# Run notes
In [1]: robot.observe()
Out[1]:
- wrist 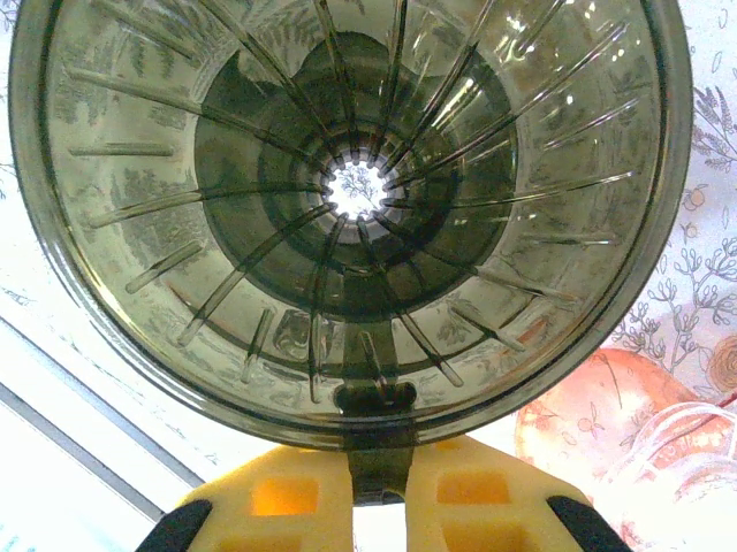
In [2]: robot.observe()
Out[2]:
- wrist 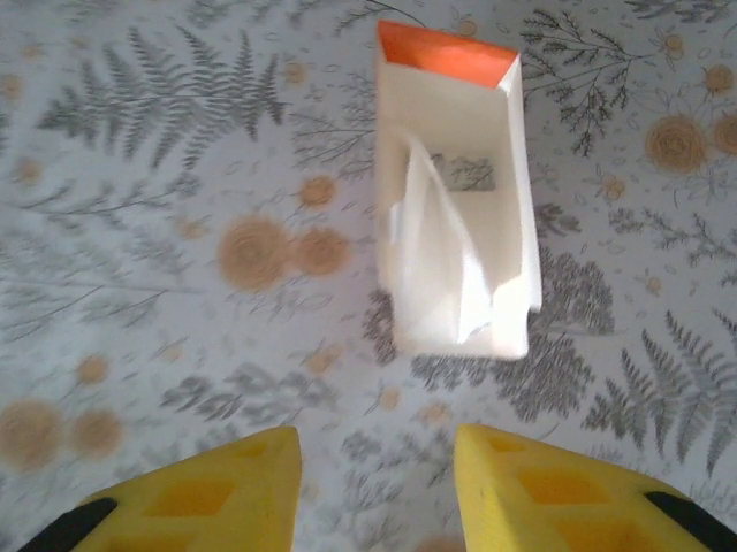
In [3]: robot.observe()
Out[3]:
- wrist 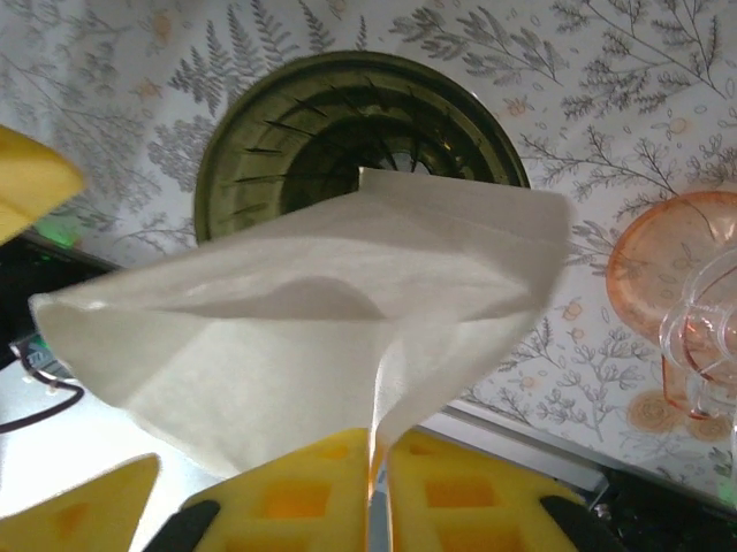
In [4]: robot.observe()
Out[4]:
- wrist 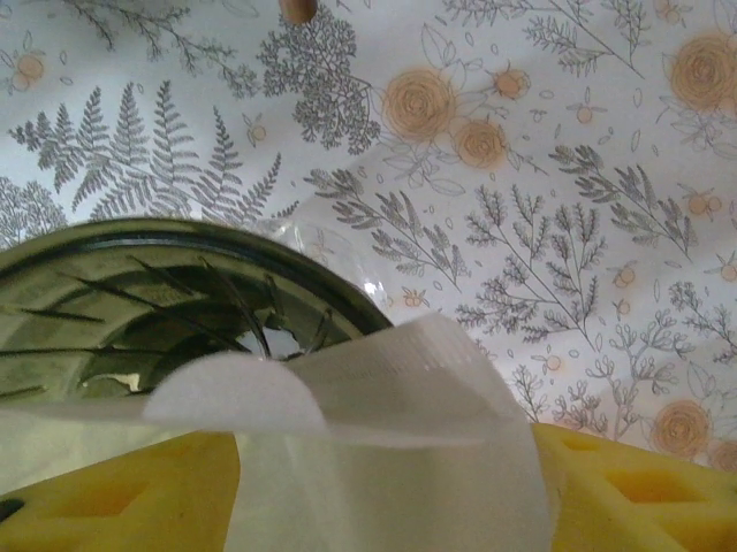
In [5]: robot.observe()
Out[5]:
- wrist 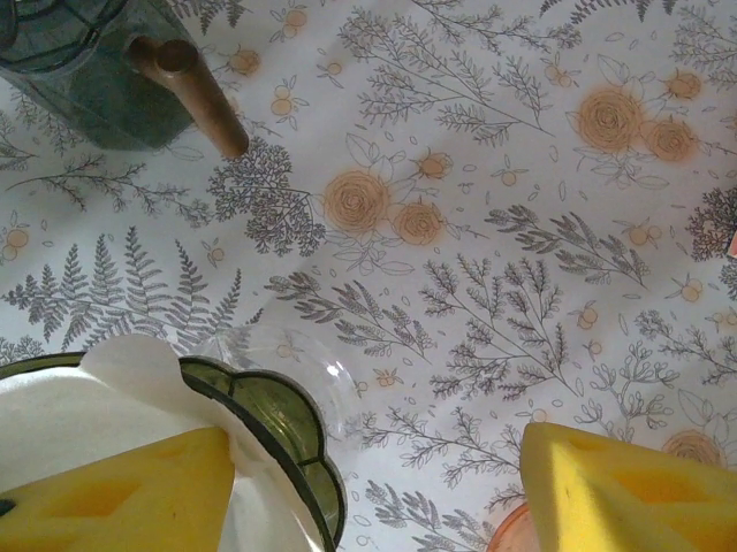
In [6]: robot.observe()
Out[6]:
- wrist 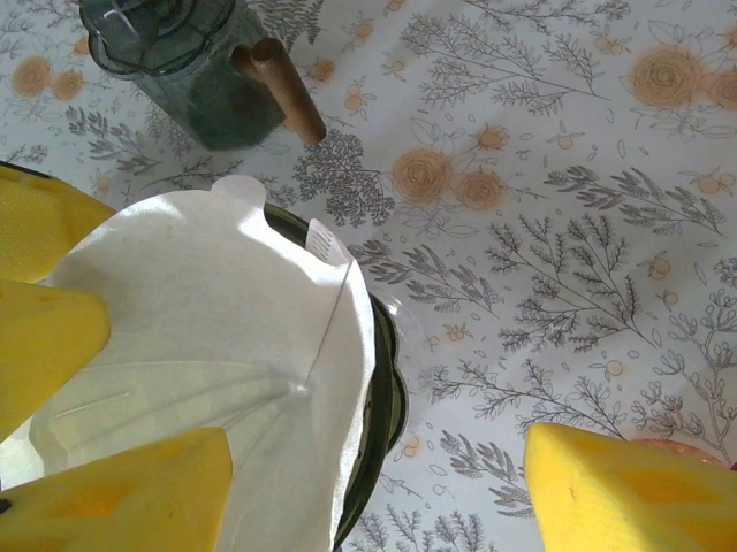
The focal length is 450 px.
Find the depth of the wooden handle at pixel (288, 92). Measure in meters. 0.263 metres
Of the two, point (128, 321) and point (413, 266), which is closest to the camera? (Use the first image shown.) Point (128, 321)
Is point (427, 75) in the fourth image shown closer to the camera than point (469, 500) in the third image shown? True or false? False
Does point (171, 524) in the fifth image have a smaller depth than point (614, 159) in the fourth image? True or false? True
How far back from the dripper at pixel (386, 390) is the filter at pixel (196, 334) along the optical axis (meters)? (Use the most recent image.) 0.047 metres
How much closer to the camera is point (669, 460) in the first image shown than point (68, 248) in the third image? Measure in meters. 0.209 metres
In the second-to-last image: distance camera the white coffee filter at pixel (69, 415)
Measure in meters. 0.092 metres
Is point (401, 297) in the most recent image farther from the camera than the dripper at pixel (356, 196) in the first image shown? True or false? True
